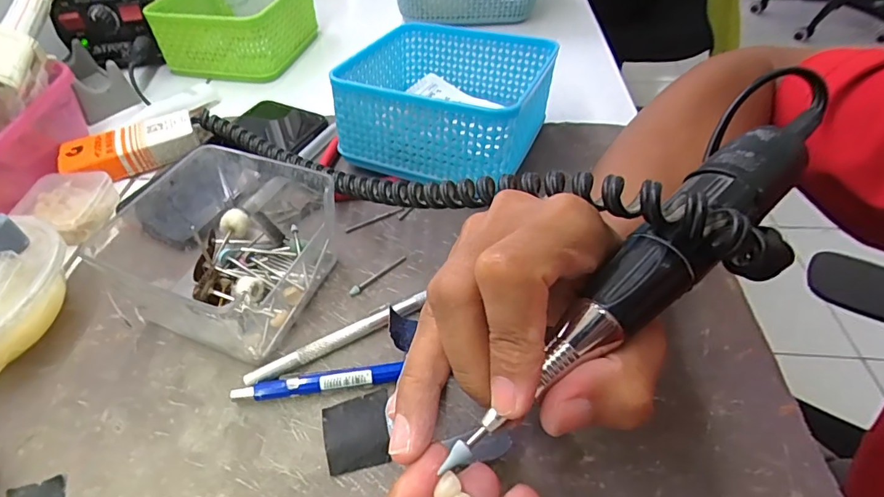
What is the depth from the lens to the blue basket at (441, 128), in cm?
34.7
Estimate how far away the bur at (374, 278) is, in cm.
28.2
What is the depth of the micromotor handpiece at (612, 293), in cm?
16.0
